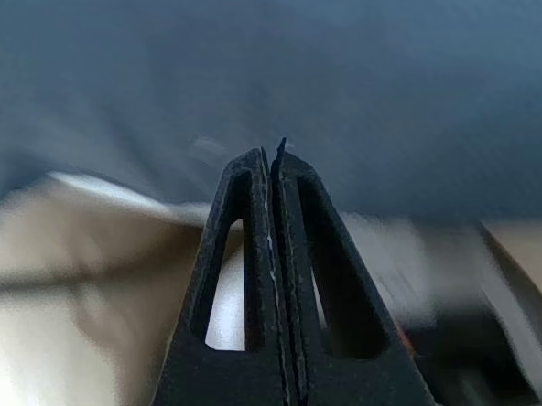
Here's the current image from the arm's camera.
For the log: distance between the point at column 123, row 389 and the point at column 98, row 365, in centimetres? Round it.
4 centimetres.

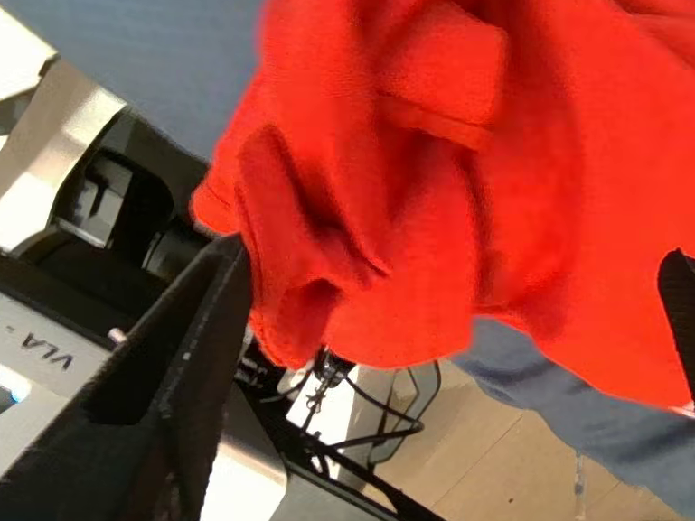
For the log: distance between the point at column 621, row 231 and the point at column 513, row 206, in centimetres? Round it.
3 centimetres.

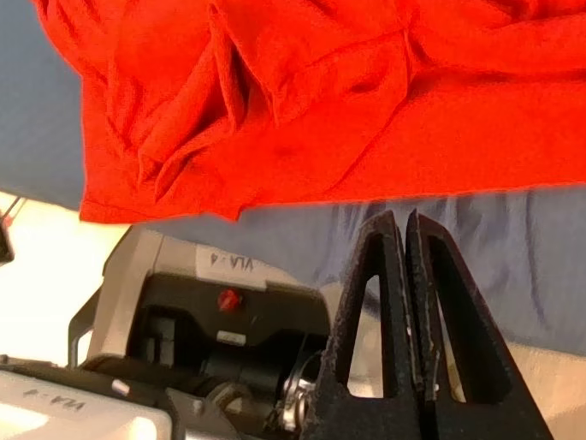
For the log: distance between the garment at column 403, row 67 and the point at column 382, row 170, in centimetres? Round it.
5 centimetres.

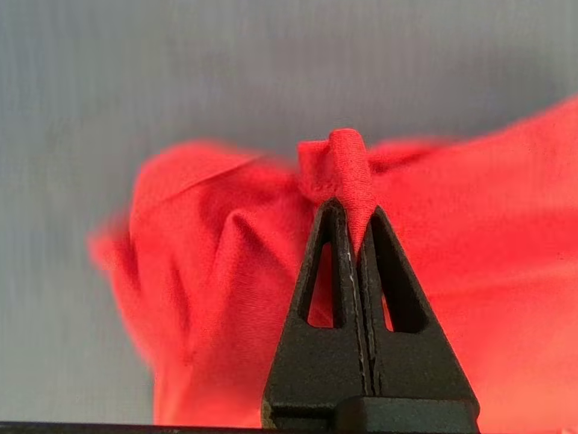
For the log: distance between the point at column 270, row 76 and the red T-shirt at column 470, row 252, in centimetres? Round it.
11 centimetres.

